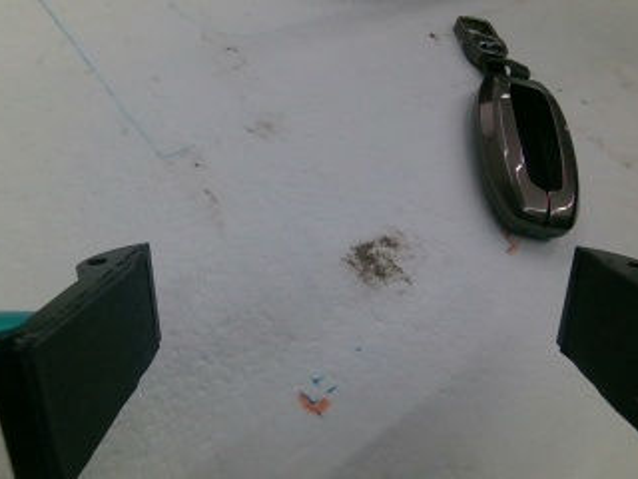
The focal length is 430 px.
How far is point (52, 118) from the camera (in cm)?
16.6
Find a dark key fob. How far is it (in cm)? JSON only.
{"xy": [531, 176], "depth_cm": 16.9}
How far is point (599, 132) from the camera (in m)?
0.218
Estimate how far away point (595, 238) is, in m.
0.176
